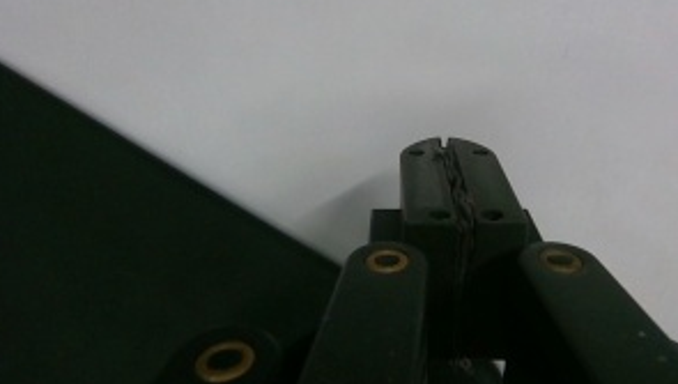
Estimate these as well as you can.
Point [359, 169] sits 5.0 inches from the camera.
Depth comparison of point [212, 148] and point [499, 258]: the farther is point [212, 148].
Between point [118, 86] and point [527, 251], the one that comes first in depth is point [527, 251].
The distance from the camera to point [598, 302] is 2.4 inches.
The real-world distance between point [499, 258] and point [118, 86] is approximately 4.4 inches.
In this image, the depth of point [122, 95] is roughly 5.4 inches.
